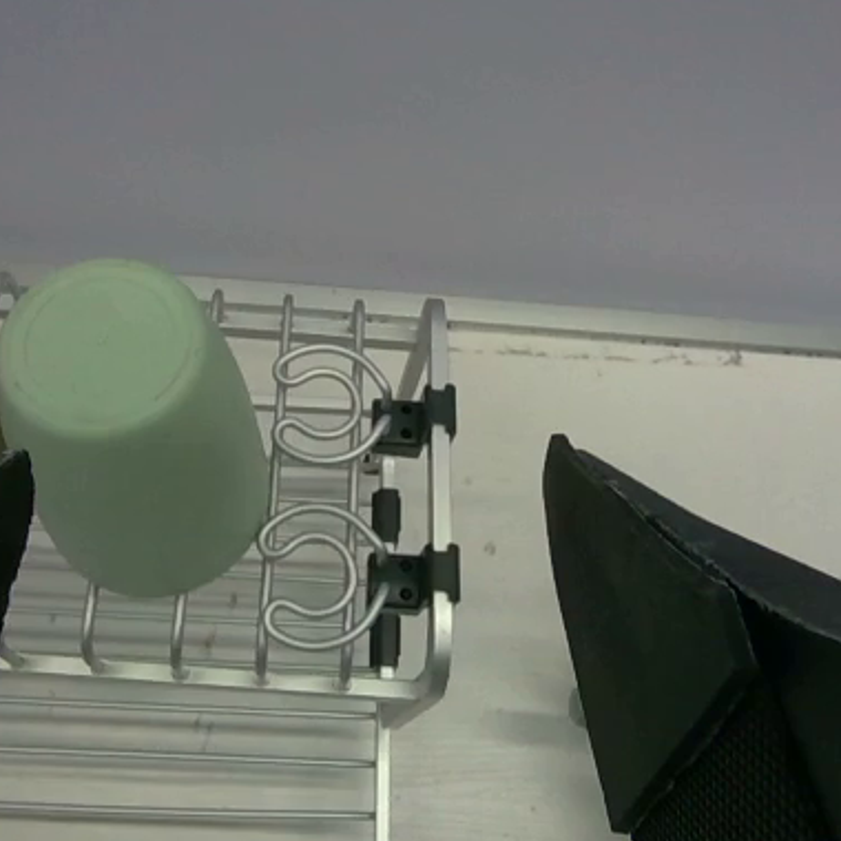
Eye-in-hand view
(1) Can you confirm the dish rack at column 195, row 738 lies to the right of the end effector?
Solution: No.
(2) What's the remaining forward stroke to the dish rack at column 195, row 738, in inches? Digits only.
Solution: 3.4
